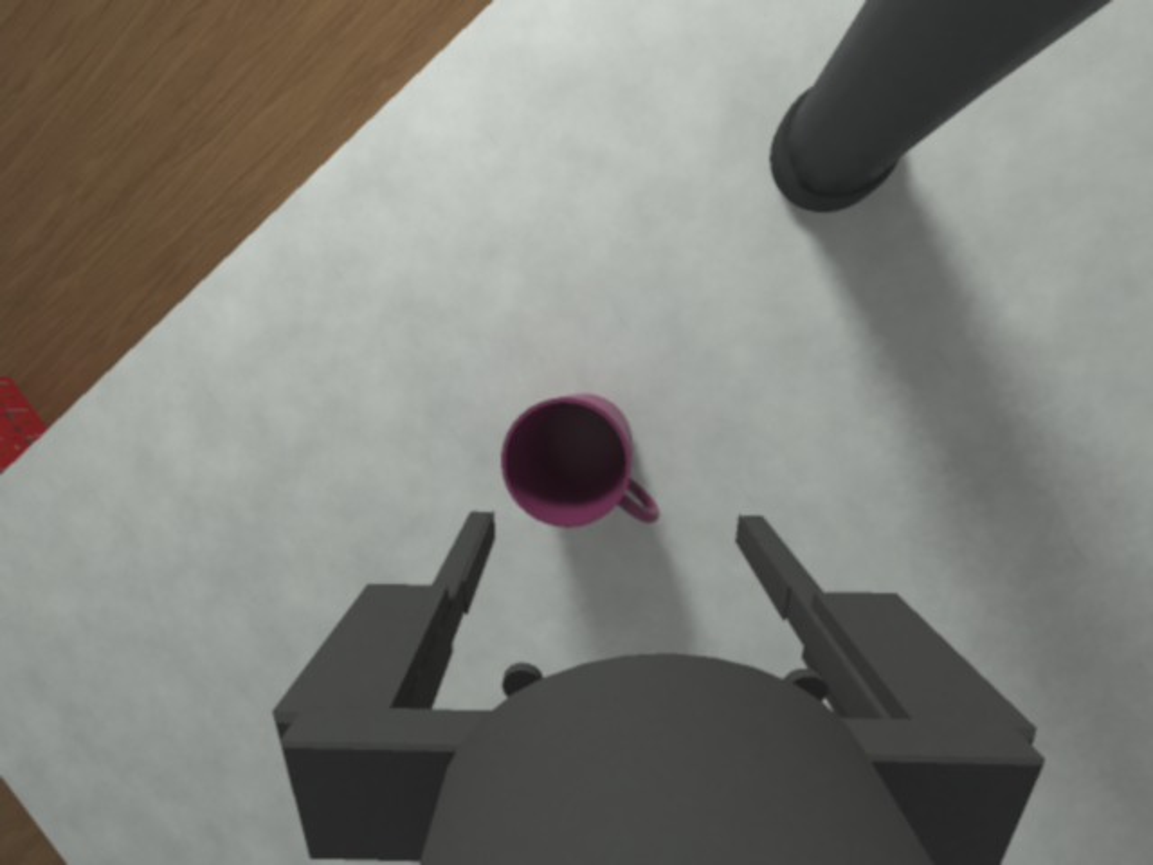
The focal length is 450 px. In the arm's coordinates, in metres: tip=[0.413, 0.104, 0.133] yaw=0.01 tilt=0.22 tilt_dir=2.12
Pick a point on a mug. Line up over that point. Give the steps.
Mug: pixel (573, 462)
Where the gripper would land: (626, 449)
Offset right in the picture ≈ -0.048 m
Offset up in the picture ≈ -0.029 m
Picture right, in the arm's axes = (cos(yaw), sin(yaw)) = (cos(0.01), sin(0.01)) = (1.000, 0.010)
Picture up, in the arm's axes = (-sin(yaw), cos(yaw)) = (-0.010, 1.000)
Move = offset right × picture right + offset up × picture up = -0.048 × (1.000, 0.010) + (-0.029) × (-0.010, 1.000) = (-0.048, -0.029) m
Target = tip + move = (0.413, 0.104) + (-0.048, -0.029) = (0.365, 0.075) m
Length of the move = √((-0.048)² + (-0.029)²) = 0.056 m
Lined up before the move (within 0.02 m)? 0.056 ≥ 0.02, so no
